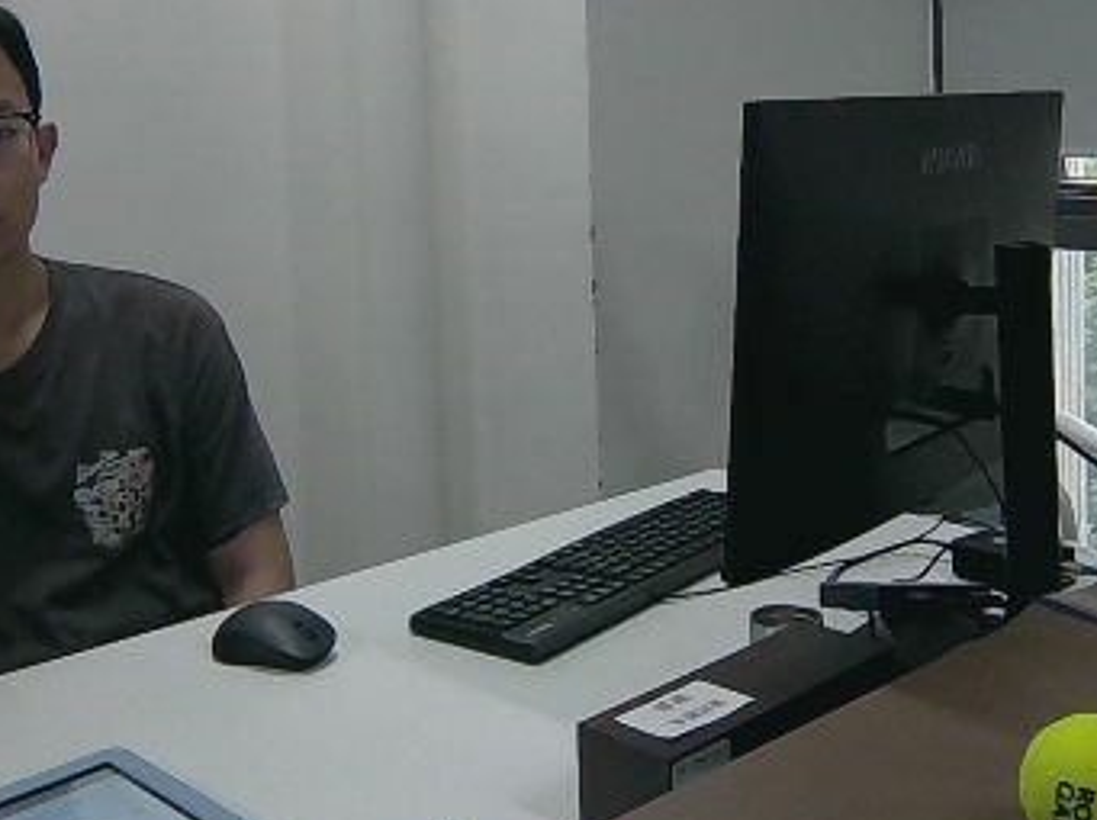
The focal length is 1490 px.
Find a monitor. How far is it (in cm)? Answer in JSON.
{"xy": [889, 207], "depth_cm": 108.1}
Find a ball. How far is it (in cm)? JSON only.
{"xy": [1095, 776], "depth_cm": 66.1}
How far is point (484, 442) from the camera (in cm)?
249.2
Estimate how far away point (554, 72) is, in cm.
233.1
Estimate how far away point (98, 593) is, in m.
1.40
